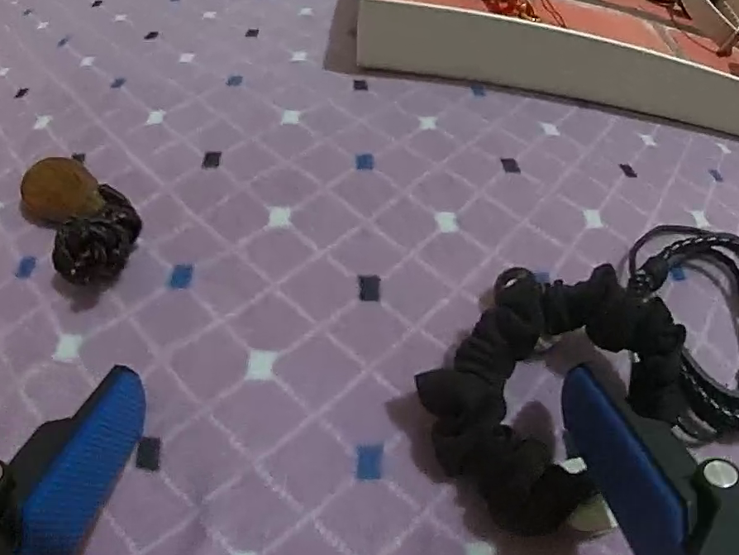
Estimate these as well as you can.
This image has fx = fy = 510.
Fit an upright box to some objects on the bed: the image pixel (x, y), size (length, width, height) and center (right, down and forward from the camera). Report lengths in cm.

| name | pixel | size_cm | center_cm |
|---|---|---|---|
| black scrunchie | [88, 251] | [2.9, 1.6, 2.5] | [-7.5, -0.7, 13.0] |

